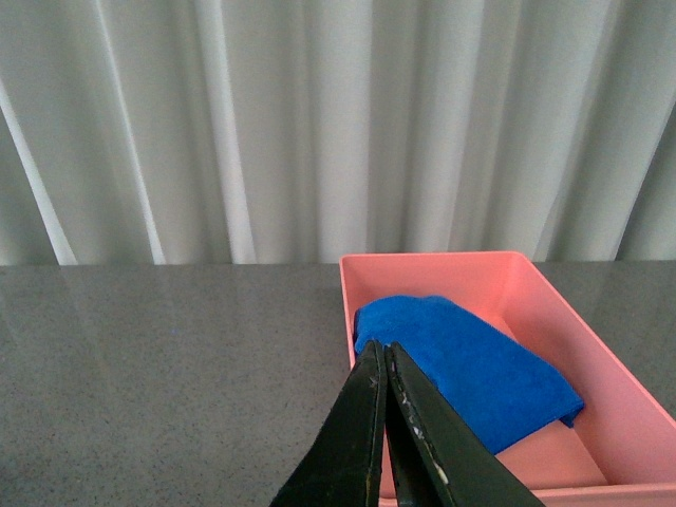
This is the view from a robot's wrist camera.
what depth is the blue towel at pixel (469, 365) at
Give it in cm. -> 40.2
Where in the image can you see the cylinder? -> No cylinder in this image
